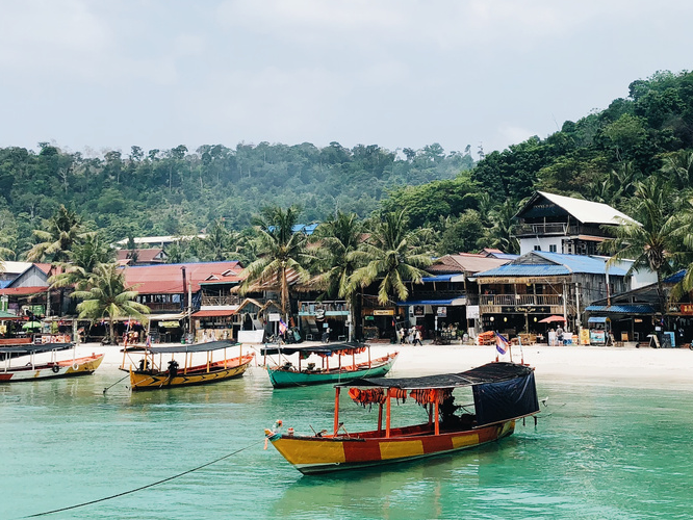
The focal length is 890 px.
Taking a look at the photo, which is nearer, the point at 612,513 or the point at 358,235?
the point at 612,513

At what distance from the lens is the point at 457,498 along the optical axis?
2211 centimetres

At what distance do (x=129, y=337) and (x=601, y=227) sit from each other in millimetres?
41071

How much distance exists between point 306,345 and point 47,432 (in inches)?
728

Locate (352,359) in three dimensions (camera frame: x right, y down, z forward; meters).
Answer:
(0.42, 5.98, 54.49)

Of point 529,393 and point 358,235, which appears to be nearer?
point 529,393

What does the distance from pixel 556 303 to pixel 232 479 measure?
141ft

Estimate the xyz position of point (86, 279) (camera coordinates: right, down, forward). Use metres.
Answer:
(-22.37, 1.55, 80.28)

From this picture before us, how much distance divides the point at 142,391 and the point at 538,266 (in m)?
29.6

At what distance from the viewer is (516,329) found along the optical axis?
6658 centimetres

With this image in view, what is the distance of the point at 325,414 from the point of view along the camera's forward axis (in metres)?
37.0

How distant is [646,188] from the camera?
62.0 metres

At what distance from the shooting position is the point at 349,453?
24.6m

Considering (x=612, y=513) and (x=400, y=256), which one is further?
(x=400, y=256)

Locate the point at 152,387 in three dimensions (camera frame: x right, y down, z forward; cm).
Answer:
(-990, 651, 4779)

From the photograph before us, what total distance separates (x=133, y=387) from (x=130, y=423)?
11.6m

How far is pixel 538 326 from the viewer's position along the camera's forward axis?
215 ft

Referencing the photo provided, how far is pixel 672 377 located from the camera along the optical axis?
45.2 m

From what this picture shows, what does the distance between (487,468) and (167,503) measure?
345 inches

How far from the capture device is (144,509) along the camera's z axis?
22.1 m

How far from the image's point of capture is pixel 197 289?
268ft

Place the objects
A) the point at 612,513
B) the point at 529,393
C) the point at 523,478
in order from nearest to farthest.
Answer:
the point at 612,513 < the point at 523,478 < the point at 529,393

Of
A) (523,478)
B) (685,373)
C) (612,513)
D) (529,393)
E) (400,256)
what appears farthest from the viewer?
(400,256)
